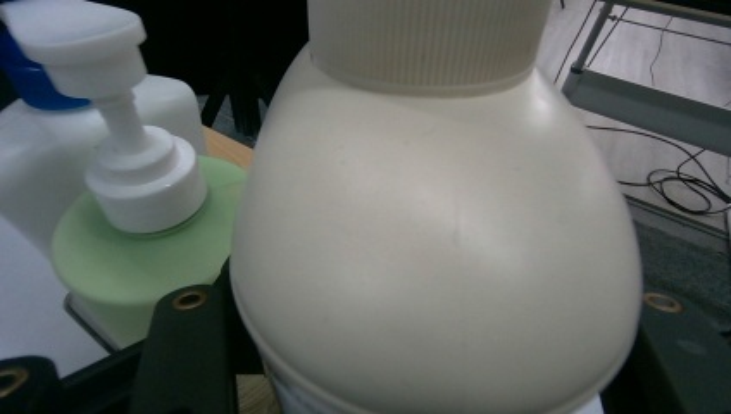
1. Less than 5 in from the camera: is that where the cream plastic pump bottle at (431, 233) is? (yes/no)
yes
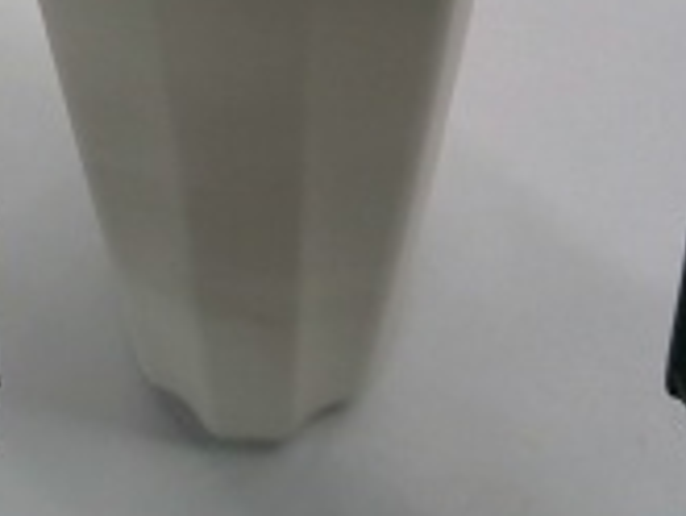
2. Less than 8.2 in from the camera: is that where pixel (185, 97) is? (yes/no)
yes
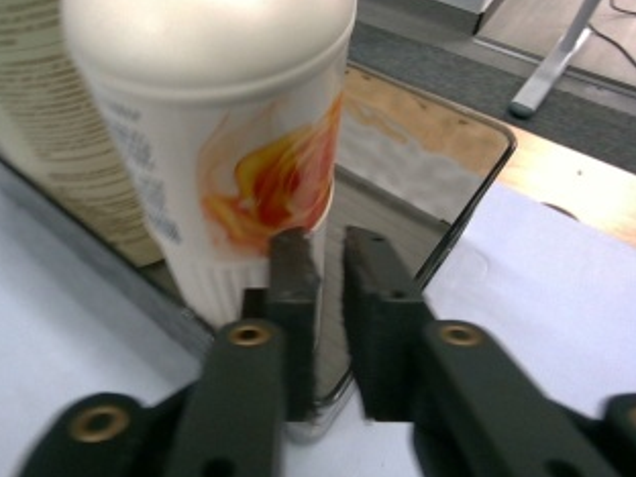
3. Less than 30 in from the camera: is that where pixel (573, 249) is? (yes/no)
yes
